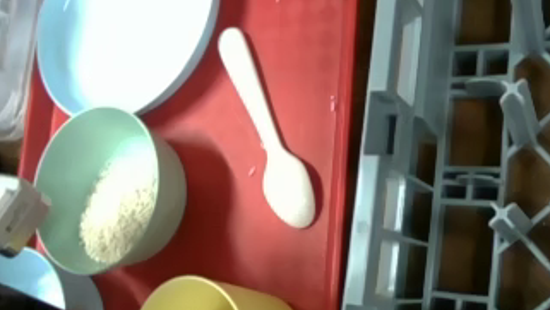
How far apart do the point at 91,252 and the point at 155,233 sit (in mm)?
64

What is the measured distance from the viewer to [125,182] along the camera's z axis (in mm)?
429

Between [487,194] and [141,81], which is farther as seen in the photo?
[141,81]

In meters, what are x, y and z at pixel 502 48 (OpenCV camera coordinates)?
(0.129, -0.060, 0.309)

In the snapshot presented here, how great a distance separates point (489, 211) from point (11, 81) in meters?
0.416

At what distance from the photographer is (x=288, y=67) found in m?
0.393

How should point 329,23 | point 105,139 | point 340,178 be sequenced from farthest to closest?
point 105,139, point 329,23, point 340,178

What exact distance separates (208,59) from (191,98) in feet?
0.105

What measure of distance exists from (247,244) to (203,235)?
3.8 centimetres

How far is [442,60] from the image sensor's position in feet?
1.018

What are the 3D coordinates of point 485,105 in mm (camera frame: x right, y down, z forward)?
(122, -29, 315)

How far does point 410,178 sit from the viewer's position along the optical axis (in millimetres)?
274

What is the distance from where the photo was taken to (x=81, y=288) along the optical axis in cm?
41.3

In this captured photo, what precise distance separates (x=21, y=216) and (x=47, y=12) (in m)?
0.243

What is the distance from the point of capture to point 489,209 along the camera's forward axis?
299mm

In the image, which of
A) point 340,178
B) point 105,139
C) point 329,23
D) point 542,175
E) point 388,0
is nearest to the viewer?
point 388,0

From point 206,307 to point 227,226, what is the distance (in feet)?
0.258

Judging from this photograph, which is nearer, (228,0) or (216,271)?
(216,271)

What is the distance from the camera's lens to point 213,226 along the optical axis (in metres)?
0.396

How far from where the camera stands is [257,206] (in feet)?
1.253

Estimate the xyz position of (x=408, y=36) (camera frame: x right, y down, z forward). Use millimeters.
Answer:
(67, -58, 277)

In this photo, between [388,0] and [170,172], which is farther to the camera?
[170,172]

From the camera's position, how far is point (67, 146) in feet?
1.402
